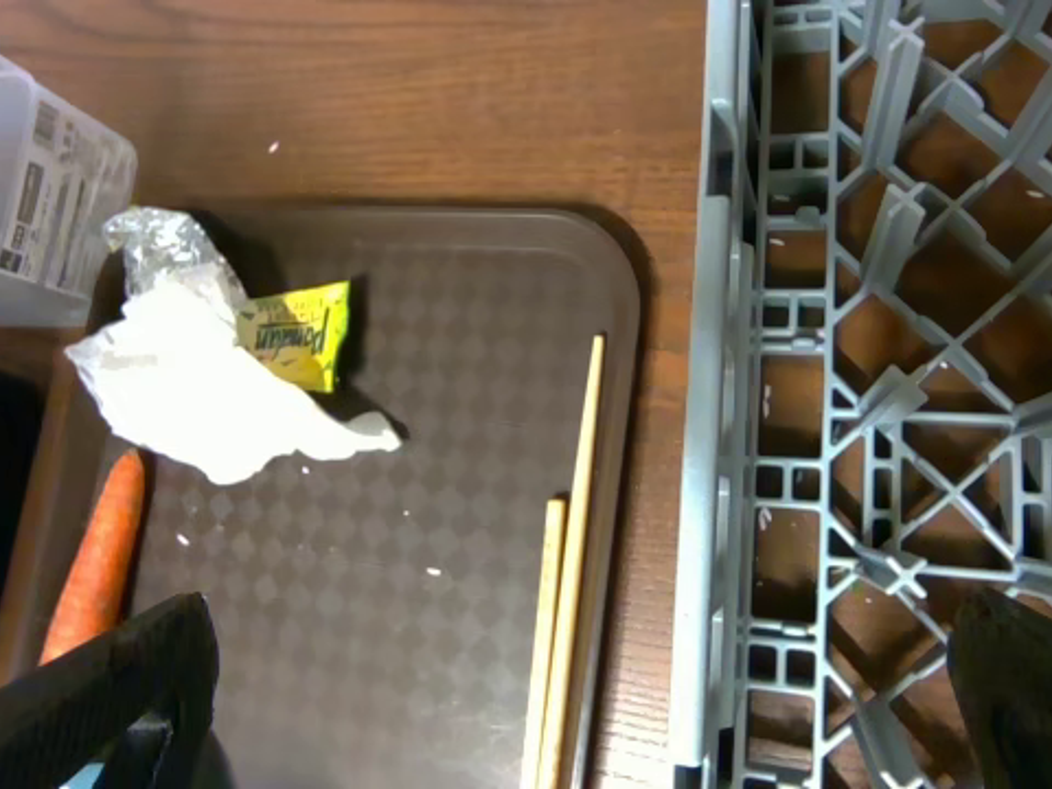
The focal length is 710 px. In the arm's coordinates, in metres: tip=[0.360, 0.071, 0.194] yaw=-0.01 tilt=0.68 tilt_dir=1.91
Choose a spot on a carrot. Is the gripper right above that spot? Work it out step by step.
Carrot: pixel (93, 595)
Where the gripper would land: (691, 596)
Offset right in the picture ~ -0.300 m
Offset up in the picture ~ -0.014 m
Picture right, in the arm's axes = (cos(yaw), sin(yaw)) = (cos(-0.01), sin(-0.01)) = (1.000, -0.010)
Picture up, in the arm's axes = (-sin(yaw), cos(yaw)) = (0.010, 1.000)
Move = offset right * picture right + offset up * picture up = -0.300 * (1.000, -0.010) + (-0.014) * (0.010, 1.000) = (-0.300, -0.011) m
Goal = tip + move = (0.360, 0.071) + (-0.300, -0.011) = (0.060, 0.060) m
Distance to move = sqrt((-0.300)**2 + (-0.011)**2) = 0.300 m
Lined up (within 0.02 m)? 0.300 >= 0.02, so no
